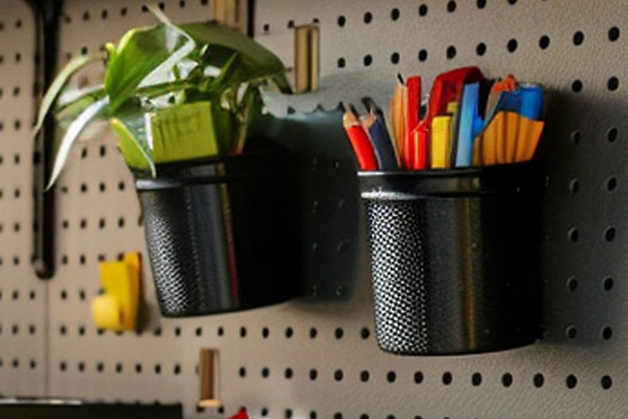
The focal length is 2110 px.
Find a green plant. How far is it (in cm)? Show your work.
Location: (167, 92)
Opposite edges: (37, 122), (282, 69)
Apparent size = √((282 - 37)² + (122 - 69)²) = 251 px
Actual size ≈ 15.0 cm
Distance from the camera = focal length · actual size / apparent size = 2110 · 15.0 / 251 = 126.1 cm
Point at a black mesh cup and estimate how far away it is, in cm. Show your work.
Location: (455, 257)
Opposite edges: (447, 353), (463, 169)
Apparent size = √((463 - 447)² + (353 - 169)²) = 185 px
Actual size ≈ 10.1 cm
Distance from the camera = focal length · actual size / apparent size = 2110 · 10.1 / 185 = 115.2 cm
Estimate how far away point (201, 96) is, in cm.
126.4
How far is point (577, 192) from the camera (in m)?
1.198
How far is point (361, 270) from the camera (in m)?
1.304
